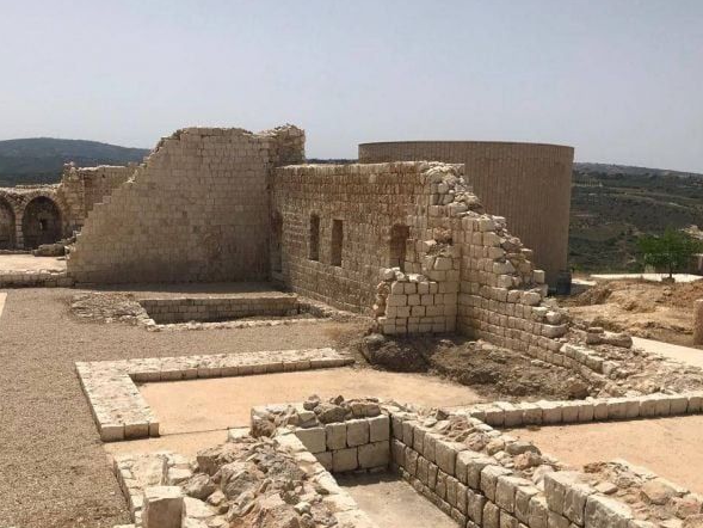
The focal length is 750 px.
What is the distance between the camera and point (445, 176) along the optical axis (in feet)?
41.7

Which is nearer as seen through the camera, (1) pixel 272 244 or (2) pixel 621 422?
(2) pixel 621 422

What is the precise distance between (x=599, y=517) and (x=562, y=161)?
656 inches

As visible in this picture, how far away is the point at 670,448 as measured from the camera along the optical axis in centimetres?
755

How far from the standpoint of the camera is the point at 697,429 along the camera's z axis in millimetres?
8175

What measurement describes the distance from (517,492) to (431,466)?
123 cm

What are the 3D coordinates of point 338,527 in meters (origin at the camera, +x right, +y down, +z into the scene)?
(-0.08, 1.61, 4.59)

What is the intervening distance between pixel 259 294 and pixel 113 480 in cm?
1061

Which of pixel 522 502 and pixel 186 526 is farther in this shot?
pixel 522 502

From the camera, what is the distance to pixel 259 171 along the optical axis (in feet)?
64.3

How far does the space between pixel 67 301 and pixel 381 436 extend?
10.4 m

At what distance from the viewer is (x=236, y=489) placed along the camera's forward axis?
5.10 metres

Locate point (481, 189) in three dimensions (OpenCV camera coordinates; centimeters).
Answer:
(336, -193, 1983)

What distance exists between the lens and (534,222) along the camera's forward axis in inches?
806

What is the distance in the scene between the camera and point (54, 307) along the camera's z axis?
49.8 feet

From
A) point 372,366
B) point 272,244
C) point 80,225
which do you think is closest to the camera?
point 372,366

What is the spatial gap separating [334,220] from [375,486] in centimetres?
922

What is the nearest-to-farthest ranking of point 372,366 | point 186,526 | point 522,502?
point 186,526 < point 522,502 < point 372,366

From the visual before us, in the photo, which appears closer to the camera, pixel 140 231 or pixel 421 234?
pixel 421 234

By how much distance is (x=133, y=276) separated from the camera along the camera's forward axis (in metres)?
18.8

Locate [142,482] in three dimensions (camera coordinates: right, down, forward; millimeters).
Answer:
(-1821, 1901, 6436)

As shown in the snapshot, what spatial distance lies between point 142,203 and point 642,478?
607 inches

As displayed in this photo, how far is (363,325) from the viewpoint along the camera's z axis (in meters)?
13.7
